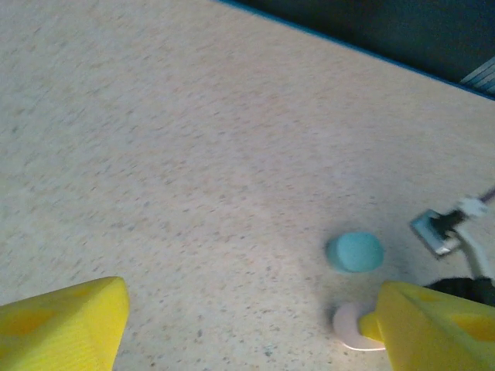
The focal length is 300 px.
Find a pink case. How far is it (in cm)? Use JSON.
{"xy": [349, 328], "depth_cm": 27.6}
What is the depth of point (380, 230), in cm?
36.1
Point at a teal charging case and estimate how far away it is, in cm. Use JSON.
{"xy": [355, 252], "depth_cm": 30.4}
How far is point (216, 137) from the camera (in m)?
0.33
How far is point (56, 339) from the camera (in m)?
0.06
